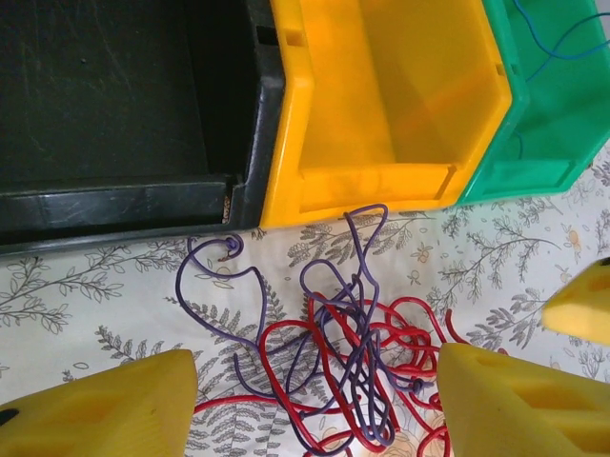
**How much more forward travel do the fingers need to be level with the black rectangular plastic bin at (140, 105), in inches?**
4.5in

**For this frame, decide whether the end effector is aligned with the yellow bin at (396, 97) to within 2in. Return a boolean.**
false

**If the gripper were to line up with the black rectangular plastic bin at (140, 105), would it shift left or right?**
left

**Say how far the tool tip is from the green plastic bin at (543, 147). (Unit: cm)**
26.9cm

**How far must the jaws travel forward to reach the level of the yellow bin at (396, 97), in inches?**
7.0in

